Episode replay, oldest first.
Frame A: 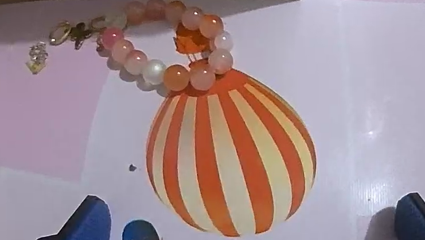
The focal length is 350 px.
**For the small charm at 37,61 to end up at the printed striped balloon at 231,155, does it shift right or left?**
right

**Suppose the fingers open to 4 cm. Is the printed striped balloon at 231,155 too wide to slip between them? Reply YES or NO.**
YES

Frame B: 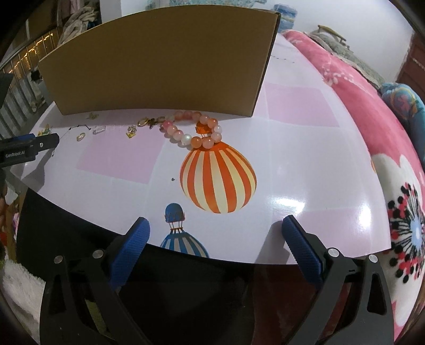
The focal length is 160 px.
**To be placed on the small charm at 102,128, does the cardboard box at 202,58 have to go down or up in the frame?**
down

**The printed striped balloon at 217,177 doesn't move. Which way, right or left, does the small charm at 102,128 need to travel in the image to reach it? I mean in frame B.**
right

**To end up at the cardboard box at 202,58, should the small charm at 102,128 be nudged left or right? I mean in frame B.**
right

